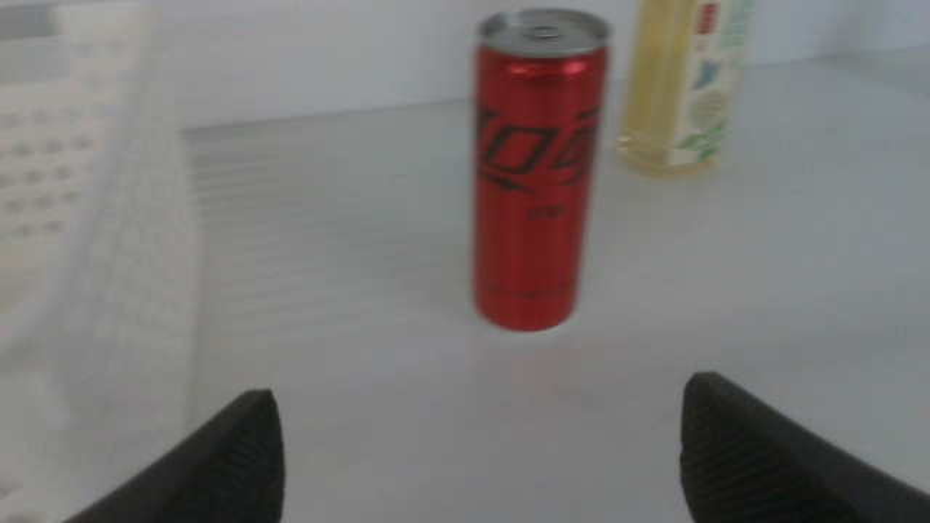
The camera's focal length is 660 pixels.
To bring the fingertips to the upright red can, the gripper must move 2.7 centimetres to the right, 1.1 centimetres up and 16.7 centimetres forward.
